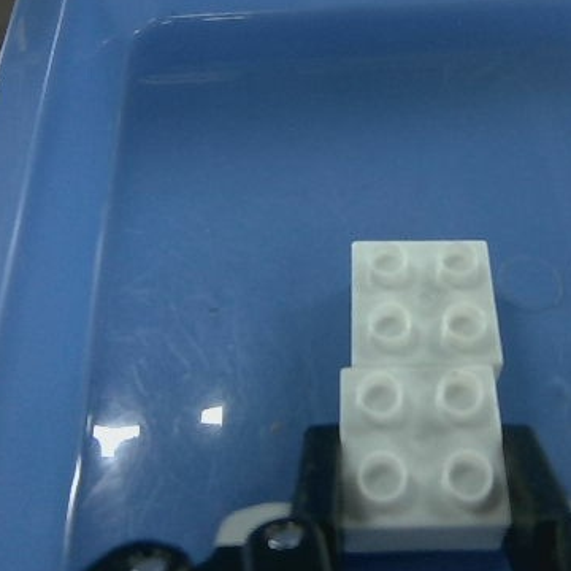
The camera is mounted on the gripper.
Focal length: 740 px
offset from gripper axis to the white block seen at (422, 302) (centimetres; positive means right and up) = [0.1, 3.6]
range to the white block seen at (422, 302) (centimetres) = 16.3
